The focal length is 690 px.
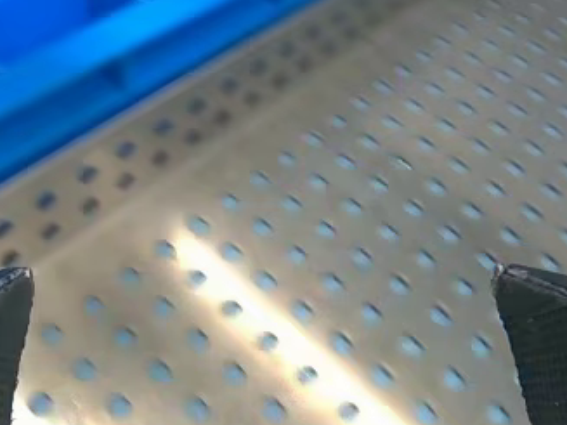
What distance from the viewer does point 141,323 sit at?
20.7 cm

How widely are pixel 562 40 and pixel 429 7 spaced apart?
6.2 centimetres

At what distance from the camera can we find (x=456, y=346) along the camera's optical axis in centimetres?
22.4

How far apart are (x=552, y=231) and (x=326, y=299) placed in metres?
0.093

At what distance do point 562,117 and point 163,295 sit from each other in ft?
0.617

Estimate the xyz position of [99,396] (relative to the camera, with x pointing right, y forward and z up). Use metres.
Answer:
(-0.053, 0.191, -0.053)

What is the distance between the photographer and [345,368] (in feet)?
0.695

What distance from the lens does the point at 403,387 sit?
0.211 m

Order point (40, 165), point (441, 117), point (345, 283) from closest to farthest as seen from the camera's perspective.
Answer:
point (40, 165), point (345, 283), point (441, 117)

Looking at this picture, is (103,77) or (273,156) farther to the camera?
(273,156)

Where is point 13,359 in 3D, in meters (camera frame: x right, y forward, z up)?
(-0.036, 0.088, -0.020)

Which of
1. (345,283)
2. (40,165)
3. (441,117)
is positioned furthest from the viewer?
(441,117)

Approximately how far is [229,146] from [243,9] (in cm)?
5.0

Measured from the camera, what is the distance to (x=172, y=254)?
22.4 cm

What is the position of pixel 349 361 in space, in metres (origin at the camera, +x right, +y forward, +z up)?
(0.019, 0.213, -0.045)

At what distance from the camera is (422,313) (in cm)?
22.9

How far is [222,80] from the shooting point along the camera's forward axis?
0.765ft

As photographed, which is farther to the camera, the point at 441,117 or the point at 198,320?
the point at 441,117

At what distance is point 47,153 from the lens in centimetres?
19.5

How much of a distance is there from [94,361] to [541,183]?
7.15 inches

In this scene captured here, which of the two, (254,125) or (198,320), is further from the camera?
(254,125)

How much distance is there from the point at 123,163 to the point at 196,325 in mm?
56

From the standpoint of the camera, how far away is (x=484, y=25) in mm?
331
